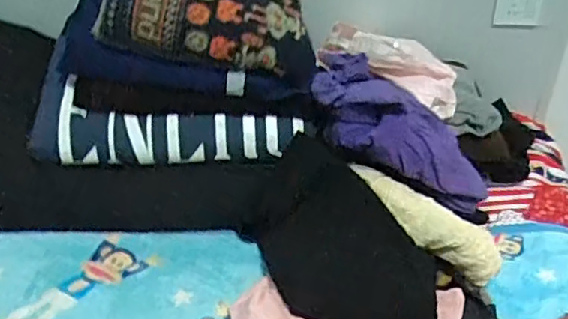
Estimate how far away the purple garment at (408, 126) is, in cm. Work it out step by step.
Opposite edges: (315, 73), (478, 205)
True size ≈ 31.3 cm
Size in the image = √((478 - 315)² + (205 - 73)²) = 210 px
Focal length ≈ 590 px
Distance = focal length × true size / size in the image = 590 × 31.3 / 210 = 87.9 cm
